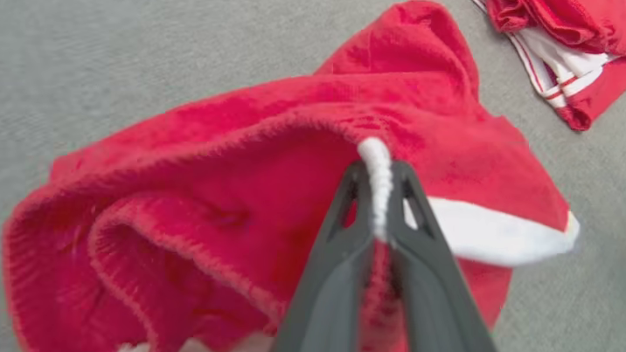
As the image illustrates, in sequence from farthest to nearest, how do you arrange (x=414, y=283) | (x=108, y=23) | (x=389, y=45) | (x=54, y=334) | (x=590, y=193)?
(x=590, y=193) → (x=108, y=23) → (x=389, y=45) → (x=54, y=334) → (x=414, y=283)

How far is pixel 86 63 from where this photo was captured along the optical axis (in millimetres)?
246

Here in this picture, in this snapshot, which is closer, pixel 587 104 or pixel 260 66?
pixel 260 66

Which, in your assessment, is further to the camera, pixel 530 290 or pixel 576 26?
pixel 576 26

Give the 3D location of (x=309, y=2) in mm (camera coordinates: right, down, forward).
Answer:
(-3, -125, 305)

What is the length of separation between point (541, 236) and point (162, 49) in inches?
8.83

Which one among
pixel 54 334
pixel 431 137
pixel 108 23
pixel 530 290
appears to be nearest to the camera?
pixel 431 137

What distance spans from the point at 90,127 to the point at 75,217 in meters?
0.087

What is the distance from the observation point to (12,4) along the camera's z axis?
26.0 centimetres

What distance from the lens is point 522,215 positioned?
13.8 centimetres

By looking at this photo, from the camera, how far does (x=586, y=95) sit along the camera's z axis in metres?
0.301

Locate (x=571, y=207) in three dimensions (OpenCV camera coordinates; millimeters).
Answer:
(178, 23, 274)

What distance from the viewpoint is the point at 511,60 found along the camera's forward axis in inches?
12.85

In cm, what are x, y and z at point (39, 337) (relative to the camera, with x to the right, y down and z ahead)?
(-9.0, 5.3, 16.1)

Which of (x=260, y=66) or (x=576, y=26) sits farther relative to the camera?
(x=576, y=26)

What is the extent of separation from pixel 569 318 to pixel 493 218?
170mm

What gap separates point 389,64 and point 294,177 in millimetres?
118

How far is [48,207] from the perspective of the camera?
149 millimetres

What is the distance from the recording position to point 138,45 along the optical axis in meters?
0.257

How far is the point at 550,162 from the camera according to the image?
0.935 ft

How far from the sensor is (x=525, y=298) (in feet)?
0.784

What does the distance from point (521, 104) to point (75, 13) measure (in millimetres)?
300

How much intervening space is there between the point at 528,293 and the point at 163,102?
0.762 feet
